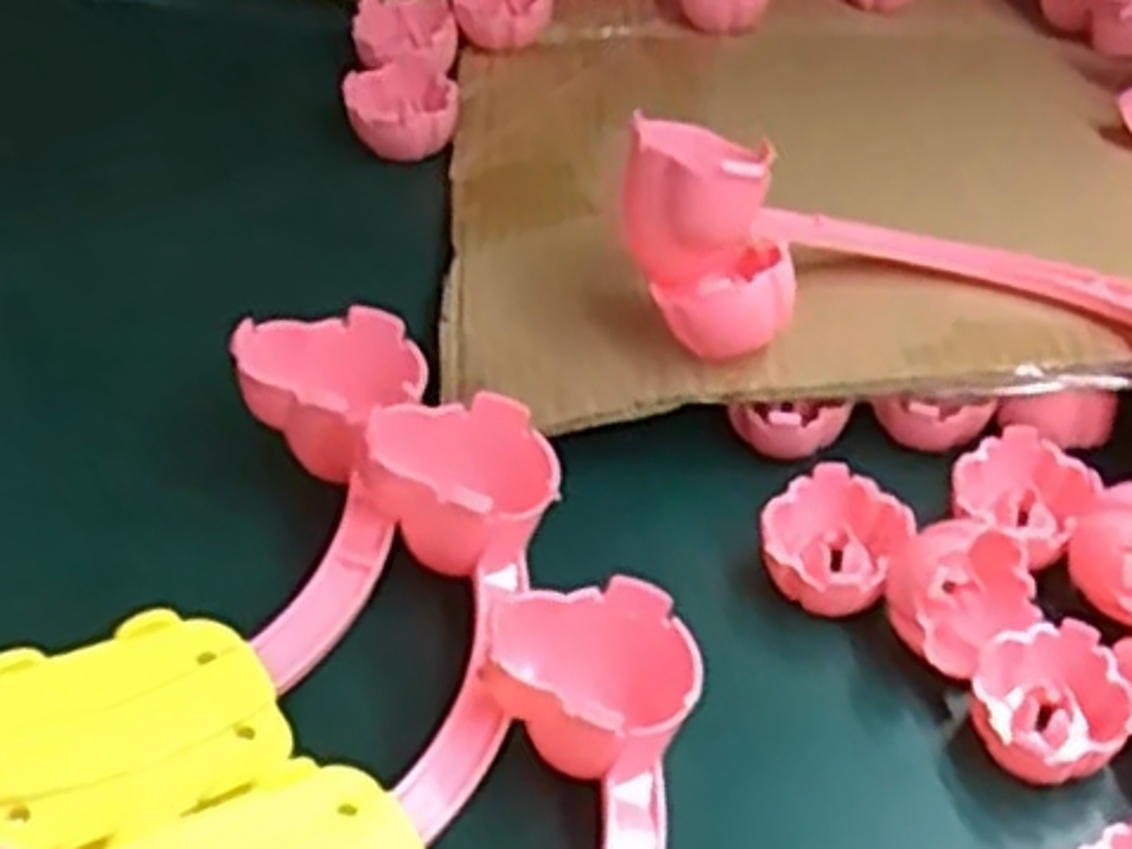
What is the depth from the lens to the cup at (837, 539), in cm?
49.9
